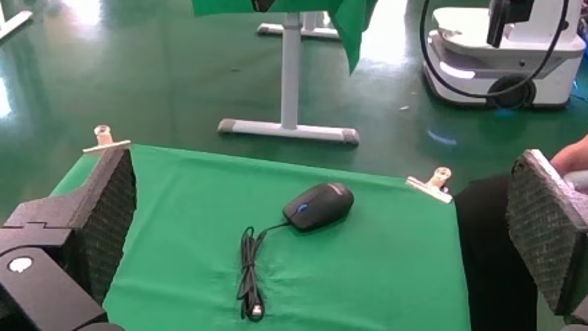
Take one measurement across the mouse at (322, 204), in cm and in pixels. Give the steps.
Physical size ≈ 10.3 cm
Endpoints: (288, 222), (350, 191)
Size in the image = √((350 − 288)² + (222 − 191)²) = 69 px
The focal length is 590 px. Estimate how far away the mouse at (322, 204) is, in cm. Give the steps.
Distance from the camera = focal length × physical size / size in the image = 590 × 10.3 / 69 = 88.1 cm
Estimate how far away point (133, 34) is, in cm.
326.2
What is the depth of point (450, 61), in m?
2.547
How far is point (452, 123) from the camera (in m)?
2.524
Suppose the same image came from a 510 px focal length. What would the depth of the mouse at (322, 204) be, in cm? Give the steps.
Distance from the camera = focal length × physical size / size in the image = 510 × 10.3 / 69 = 76.1 cm
